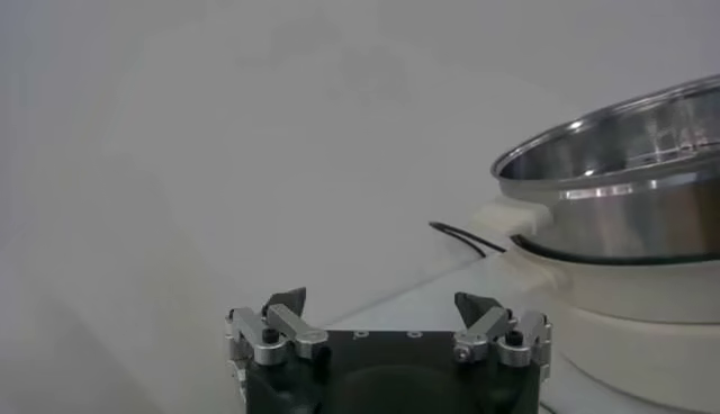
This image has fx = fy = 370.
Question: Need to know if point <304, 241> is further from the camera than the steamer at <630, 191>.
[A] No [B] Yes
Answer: [B]

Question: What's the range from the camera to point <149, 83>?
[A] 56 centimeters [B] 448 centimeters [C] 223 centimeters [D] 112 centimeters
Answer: [A]

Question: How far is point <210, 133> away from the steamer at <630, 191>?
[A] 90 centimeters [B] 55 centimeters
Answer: [B]

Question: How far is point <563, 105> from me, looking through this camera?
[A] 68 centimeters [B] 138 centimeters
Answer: [A]

